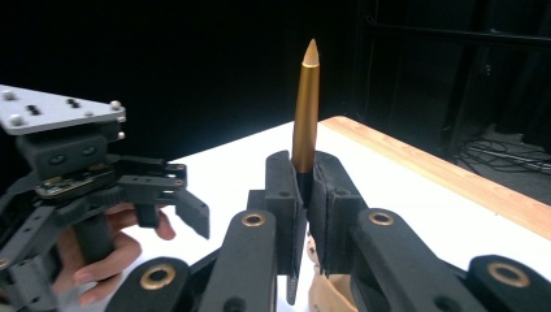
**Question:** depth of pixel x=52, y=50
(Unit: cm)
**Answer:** 71.1 centimeters

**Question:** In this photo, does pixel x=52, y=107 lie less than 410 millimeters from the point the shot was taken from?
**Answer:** yes

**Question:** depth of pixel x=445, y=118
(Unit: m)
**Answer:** 1.445 meters

